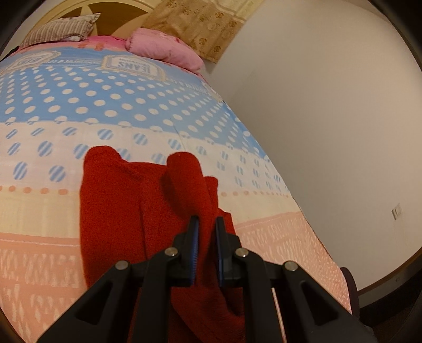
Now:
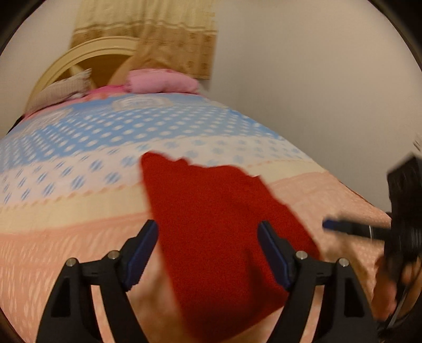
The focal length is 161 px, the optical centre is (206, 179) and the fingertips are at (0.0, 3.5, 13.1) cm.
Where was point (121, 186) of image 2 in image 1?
[62, 190]
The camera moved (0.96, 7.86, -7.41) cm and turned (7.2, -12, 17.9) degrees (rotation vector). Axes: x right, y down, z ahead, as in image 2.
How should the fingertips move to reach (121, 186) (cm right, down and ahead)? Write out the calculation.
Same point in image 1: (62, 190)
Lens distortion: too large to triangulate
Depth by eye ≈ 25.1 cm
Right of the camera ≈ -14.6 cm
Down from the camera ≈ 1.1 cm
Offset = (right, down, depth) − fingertips = (-14.6, 1.1, 25.1) − (0.0, 3.5, 13.1) = (-14.6, -2.4, 12.0) cm
Would closing now pinch that exact spot? no
